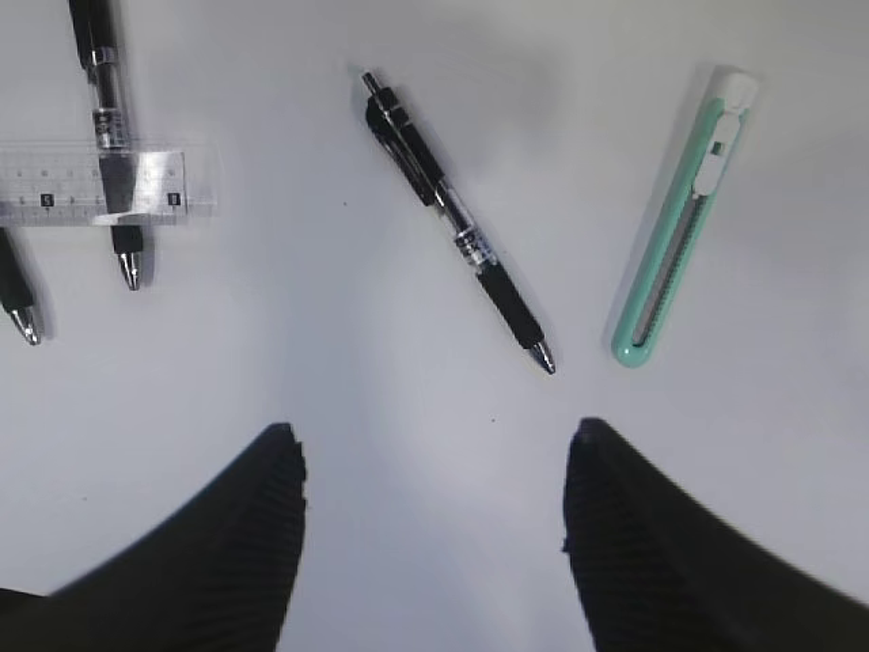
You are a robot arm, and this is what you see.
fingertip line-up move for the black pen seen at (387, 118) = left: 14 mm; up: 29 mm
